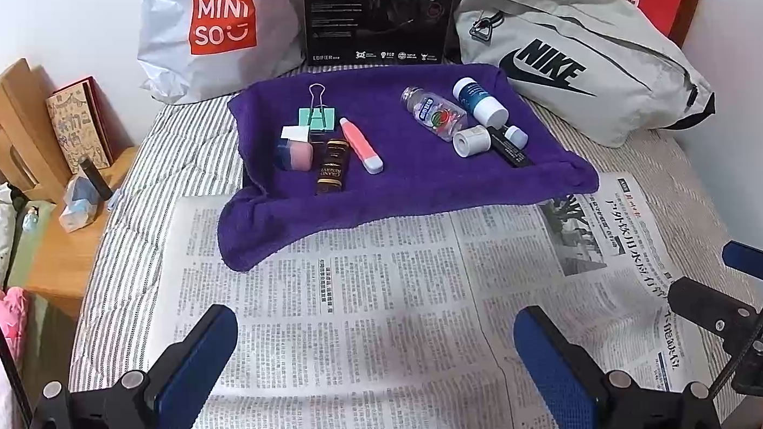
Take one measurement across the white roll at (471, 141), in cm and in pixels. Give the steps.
Real size ≈ 4.2 cm
Opposite edges: (453, 147), (490, 136)
Size in the image = √((490 − 453)² + (147 − 136)²) = 39 px
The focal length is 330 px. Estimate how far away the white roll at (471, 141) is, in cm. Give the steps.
Distance = focal length × real size / size in the image = 330 × 4.2 / 39 = 35.5 cm
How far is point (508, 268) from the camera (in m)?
0.277
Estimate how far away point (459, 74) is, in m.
0.423
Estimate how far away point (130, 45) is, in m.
0.448
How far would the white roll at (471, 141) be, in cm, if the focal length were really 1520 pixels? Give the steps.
Distance = focal length × real size / size in the image = 1520 × 4.2 / 39 = 163.7 cm
